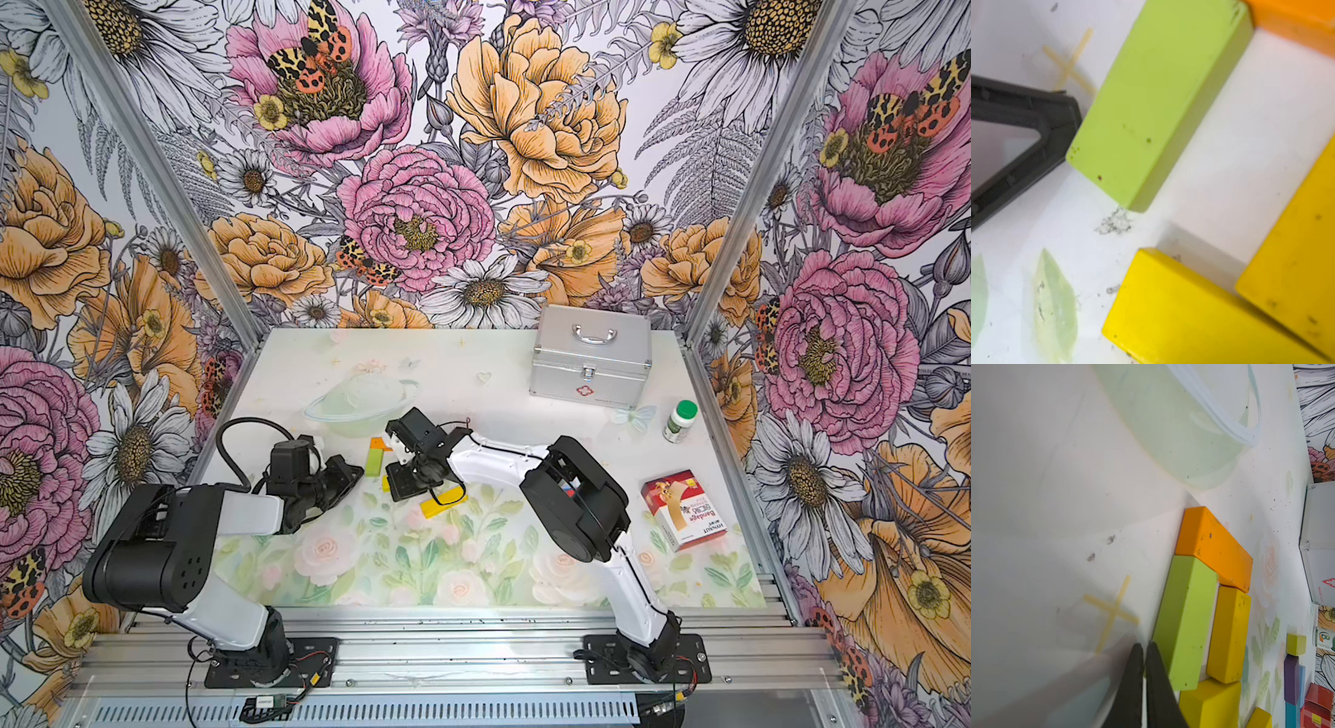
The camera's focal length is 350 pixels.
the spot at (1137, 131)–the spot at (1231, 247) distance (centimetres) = 4.4
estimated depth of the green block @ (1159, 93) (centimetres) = 10.9
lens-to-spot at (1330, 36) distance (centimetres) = 9.7
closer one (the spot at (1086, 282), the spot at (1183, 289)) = spot at (1183, 289)
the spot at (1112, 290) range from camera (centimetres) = 12.3
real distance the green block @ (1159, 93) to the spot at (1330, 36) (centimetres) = 4.2
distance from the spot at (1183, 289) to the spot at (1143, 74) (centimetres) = 6.0
